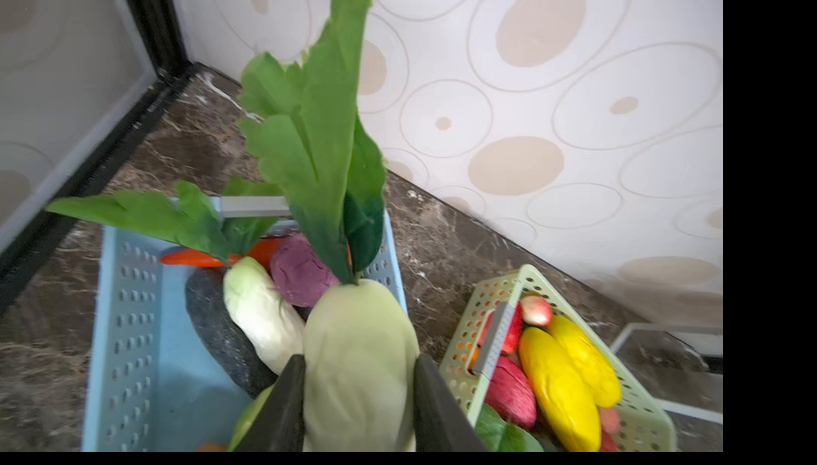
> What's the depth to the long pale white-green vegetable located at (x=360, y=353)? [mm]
That's 79mm.
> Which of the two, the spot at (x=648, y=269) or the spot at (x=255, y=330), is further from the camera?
It would be the spot at (x=648, y=269).
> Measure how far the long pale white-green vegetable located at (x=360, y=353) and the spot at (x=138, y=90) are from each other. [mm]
406mm
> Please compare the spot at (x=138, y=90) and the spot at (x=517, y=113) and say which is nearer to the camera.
That's the spot at (x=517, y=113).
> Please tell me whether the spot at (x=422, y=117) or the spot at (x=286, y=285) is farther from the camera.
I think the spot at (x=422, y=117).
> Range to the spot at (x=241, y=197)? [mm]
Around 198mm.
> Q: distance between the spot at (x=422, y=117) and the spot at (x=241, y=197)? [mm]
Looks like 221mm.
